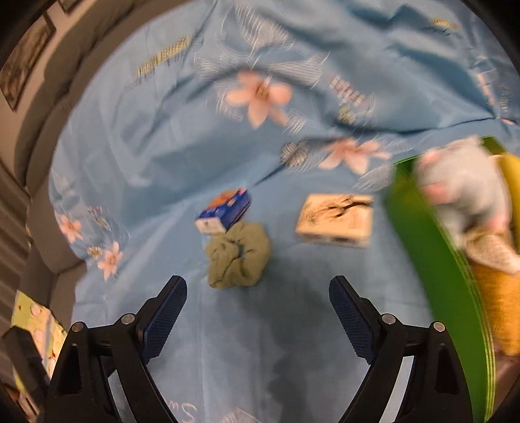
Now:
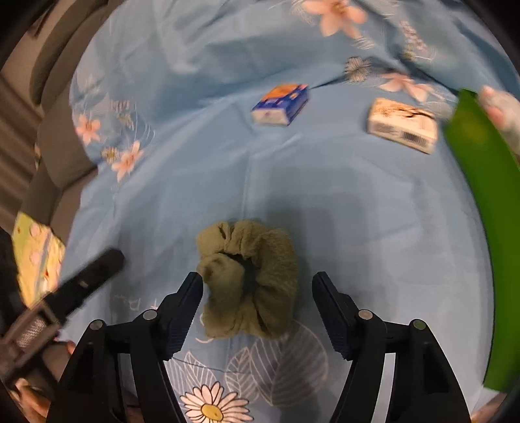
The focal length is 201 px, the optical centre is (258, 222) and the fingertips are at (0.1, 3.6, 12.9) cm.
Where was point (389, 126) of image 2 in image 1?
[317, 234]
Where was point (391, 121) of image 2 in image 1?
[319, 228]
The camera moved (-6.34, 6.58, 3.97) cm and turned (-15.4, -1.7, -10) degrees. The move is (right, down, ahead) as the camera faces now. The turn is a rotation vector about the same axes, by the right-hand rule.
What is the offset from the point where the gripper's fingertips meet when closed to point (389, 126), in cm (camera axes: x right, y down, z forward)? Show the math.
Match in image 1: (317, 234)
Lens distortion: too large to triangulate
Estimated depth ≈ 15.0 cm
Right of the camera ≈ 12.9 cm
Down from the camera ≈ -9.5 cm
From the fingertips = (right, down, depth) - fingertips = (12.9, -9.5, 15.0) - (0.1, 3.6, 12.9) = (12.8, -13.1, 2.1) cm
Between the fingers? no
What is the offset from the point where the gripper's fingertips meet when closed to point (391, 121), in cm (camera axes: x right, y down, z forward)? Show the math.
Match in image 1: (319, 228)
Lens distortion: too large to triangulate
Estimated depth ≈ 14.7 cm
Right of the camera ≈ 13.1 cm
Down from the camera ≈ -10.0 cm
From the fingertips = (right, down, depth) - fingertips = (13.1, -10.0, 14.7) - (0.1, 3.6, 12.9) = (13.0, -13.6, 1.8) cm
Between the fingers? no
